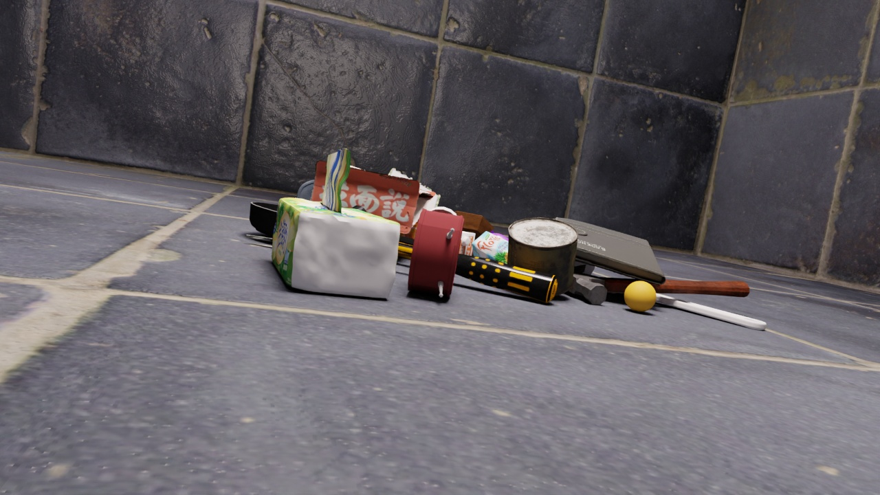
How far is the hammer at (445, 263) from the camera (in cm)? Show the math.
Edge pixels: (408, 266), (557, 279)
Real size parallel to the image plane ~ 19.2 cm
Apparent size = sqrt((557 - 408)**2 + (279 - 266)**2) = 150 px
Focal length ~ 630 px
Distance from the camera = focal length * real size / apparent size = 630 * 19.2 / 150 = 80.6 cm
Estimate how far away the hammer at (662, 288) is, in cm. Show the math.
Edge pixels: (592, 282), (749, 288)
Real size parallel to the image plane ~ 22.9 cm
Apparent size = sqrt((749 - 592)**2 + (288 - 282)**2) = 157 px
Distance from the camera = focal length * real size / apparent size = 630 * 22.9 / 157 = 91.9 cm
